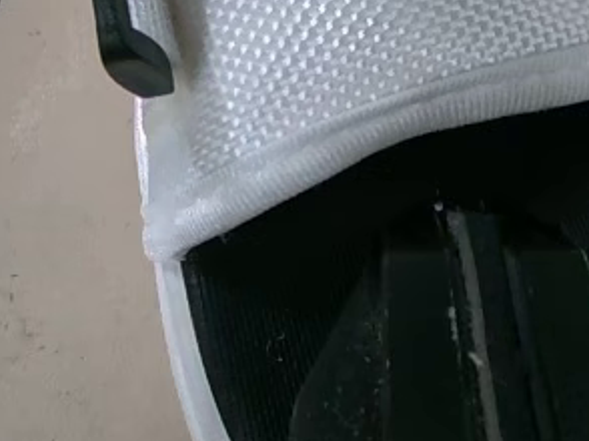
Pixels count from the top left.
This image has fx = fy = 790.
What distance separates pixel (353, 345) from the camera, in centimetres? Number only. 7
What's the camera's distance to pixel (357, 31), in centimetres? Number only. 8
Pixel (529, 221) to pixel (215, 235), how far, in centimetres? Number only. 4
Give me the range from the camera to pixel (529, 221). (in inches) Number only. 3
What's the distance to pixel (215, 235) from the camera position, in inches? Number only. 4
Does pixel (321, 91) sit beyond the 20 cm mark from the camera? No.
